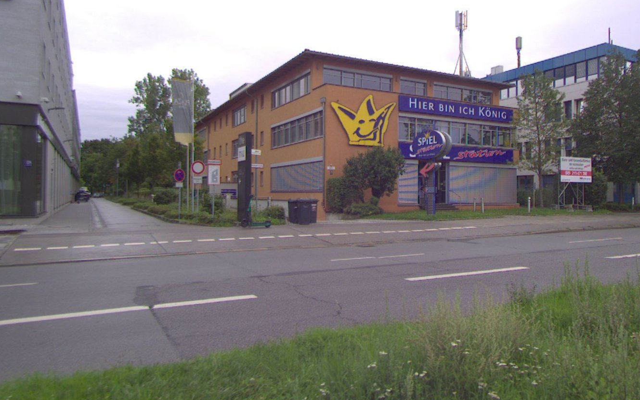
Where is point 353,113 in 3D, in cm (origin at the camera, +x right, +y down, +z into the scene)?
(217, -540, 3044)

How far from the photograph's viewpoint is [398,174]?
1275 inches

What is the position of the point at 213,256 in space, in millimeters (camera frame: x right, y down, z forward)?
(-2623, 1330, 12025)

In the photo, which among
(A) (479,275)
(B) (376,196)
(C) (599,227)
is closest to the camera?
(A) (479,275)

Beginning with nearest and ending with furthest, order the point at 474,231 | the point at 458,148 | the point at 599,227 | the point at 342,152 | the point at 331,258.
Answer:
the point at 331,258 < the point at 474,231 < the point at 599,227 < the point at 342,152 < the point at 458,148

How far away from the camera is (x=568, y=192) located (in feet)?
122

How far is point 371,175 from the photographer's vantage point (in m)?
27.7

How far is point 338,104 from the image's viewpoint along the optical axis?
98.3 feet

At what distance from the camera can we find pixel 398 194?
1271 inches

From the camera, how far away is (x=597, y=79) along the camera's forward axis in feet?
113

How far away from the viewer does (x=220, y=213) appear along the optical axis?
65.9ft

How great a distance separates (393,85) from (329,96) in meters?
6.81

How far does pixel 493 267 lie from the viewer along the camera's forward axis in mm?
9397

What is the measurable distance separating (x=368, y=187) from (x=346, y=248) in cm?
1814

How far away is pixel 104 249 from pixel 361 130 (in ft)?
66.2

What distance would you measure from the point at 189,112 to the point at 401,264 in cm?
1709

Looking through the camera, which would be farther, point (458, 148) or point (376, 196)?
point (458, 148)

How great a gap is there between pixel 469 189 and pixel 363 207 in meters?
12.4

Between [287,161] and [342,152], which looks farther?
[287,161]

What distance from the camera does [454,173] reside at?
113ft

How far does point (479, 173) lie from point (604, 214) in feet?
36.3

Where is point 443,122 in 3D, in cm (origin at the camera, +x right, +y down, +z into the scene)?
(907, -550, 3401)
